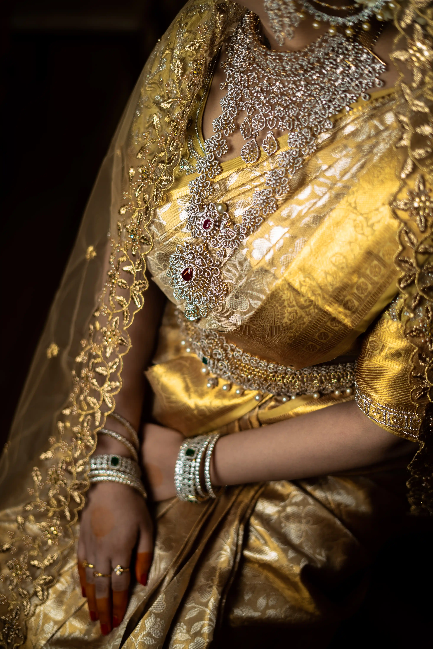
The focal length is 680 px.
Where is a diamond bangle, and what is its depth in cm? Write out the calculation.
Location: (208, 465)
Opposite edges: (209, 497), (211, 435)
Size in pixels = sqrt((211 - 209)^2 + (497 - 435)^2) = 62 px
True size: about 6.7 cm
Depth = focal length * true size / size in pixels = 680 * 6.7 / 62 = 73.5 cm
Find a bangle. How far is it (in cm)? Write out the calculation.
Location: (193, 468)
Opposite edges: (189, 501), (200, 435)
Size in pixels = sqrt((200 - 189)^2 + (501 - 435)^2) = 67 px
True size: about 7.3 cm
Depth = focal length * true size / size in pixels = 680 * 7.3 / 67 = 74.1 cm
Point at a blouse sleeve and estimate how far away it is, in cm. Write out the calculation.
Location: (387, 377)
Opposite edges: (383, 313), (395, 433)
Size in pixels = sqrt((395 - 383)^2 + (433 - 313)^2) = 121 px
True size: about 11.0 cm
Depth = focal length * true size / size in pixels = 680 * 11.0 / 121 = 61.8 cm
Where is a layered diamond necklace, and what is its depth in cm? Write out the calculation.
Location: (263, 115)
Opposite edges: (175, 297), (326, 35)
Size in pixels = sqrt((326 - 175)^2 + (297 - 35)^2) = 302 px
True size: about 27.7 cm
Depth = focal length * true size / size in pixels = 680 * 27.7 / 302 = 62.4 cm
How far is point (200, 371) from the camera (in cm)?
78.2
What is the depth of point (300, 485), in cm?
75.2
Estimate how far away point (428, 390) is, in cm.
59.9
